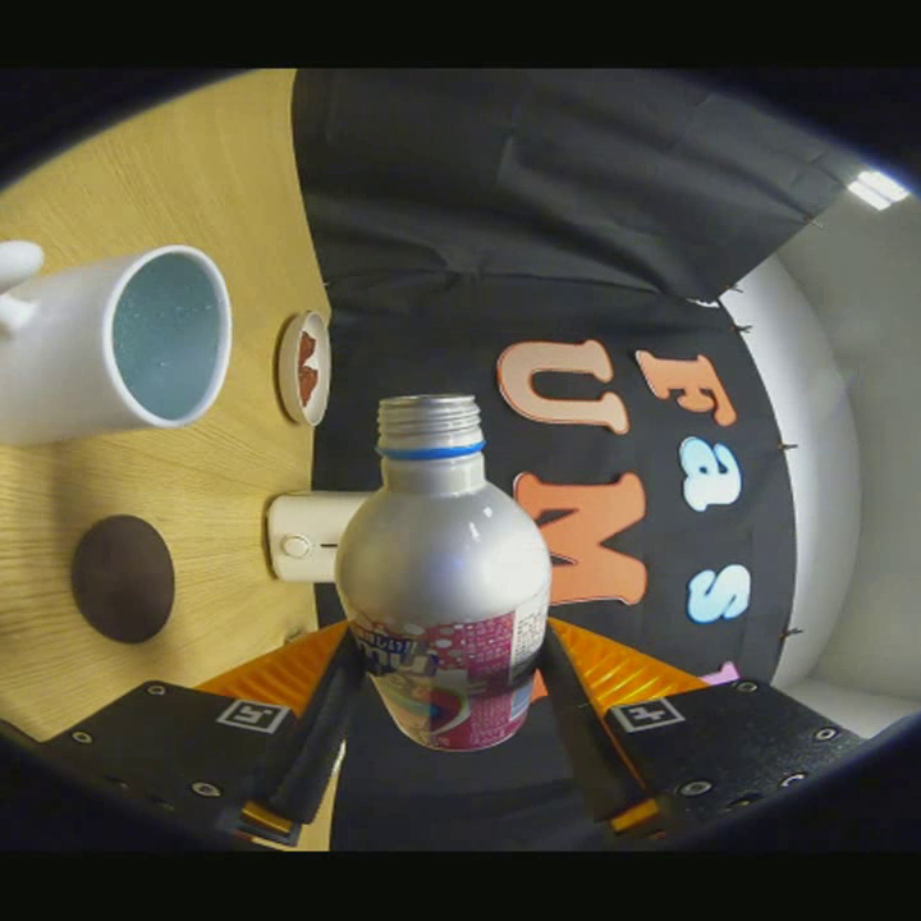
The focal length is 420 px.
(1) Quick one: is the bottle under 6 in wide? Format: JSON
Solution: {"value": true}
